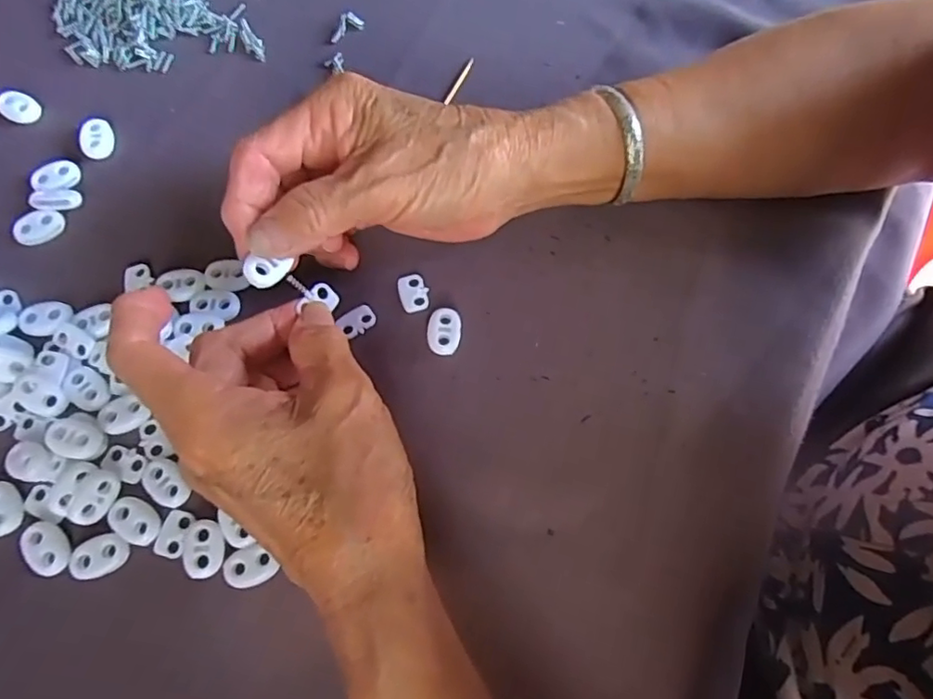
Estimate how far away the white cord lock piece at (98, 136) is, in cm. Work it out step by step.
Edges: (96, 118), (96, 160)
Real size: about 2.2 cm
Size in pixels = 160 - 118 = 42 px
Focal length: about 600 px
Depth = focal length * real size / size in pixels = 600 * 2.2 / 42 = 31.4 cm
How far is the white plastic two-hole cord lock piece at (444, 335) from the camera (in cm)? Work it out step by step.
Edges: (444, 307), (444, 356)
Real size: about 2.3 cm
Size in pixels = 356 - 307 = 49 px
Depth = focal length * real size / size in pixels = 600 * 2.3 / 49 = 28.2 cm
